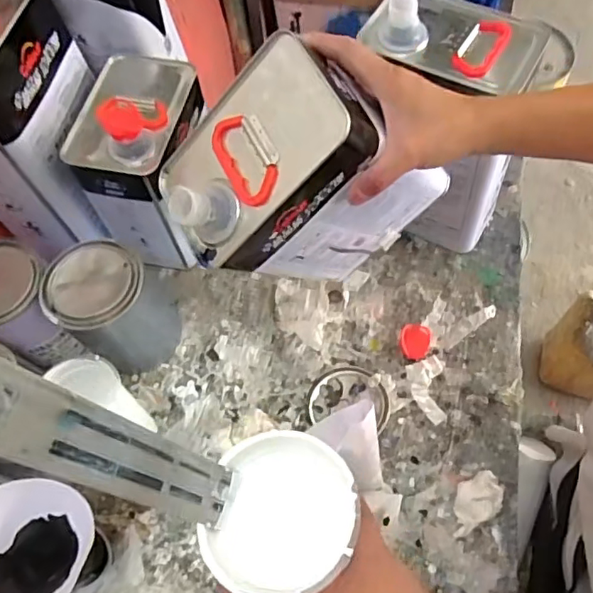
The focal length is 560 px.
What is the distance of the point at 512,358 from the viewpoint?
63.1 centimetres

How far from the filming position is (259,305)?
0.709 m

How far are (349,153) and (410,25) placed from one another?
20.9 cm

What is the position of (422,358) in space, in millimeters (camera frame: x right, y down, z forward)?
(151, 75, 637)

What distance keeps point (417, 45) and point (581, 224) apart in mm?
1245

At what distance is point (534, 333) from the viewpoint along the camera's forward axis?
1.474 m

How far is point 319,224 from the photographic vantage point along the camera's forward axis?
459mm

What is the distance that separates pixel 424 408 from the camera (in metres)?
0.613

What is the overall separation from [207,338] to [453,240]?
1.102 feet

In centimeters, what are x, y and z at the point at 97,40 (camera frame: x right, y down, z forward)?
(-21.9, -28.6, 67.3)

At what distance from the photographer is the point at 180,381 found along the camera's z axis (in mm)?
675

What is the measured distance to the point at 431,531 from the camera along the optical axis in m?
0.544

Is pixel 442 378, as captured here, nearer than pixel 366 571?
No

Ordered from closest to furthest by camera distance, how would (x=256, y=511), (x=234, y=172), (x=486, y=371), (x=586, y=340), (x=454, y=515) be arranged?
(x=256, y=511), (x=234, y=172), (x=454, y=515), (x=486, y=371), (x=586, y=340)

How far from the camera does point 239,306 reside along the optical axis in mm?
712

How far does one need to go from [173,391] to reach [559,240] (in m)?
1.303

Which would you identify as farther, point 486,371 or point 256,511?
point 486,371

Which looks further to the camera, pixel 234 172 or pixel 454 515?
pixel 454 515

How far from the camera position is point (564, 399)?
1.361 m

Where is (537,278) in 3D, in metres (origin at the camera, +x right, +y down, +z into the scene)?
(0.678, -0.045, 1.494)

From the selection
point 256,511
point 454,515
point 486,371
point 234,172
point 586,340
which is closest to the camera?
point 256,511

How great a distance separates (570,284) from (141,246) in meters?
1.268
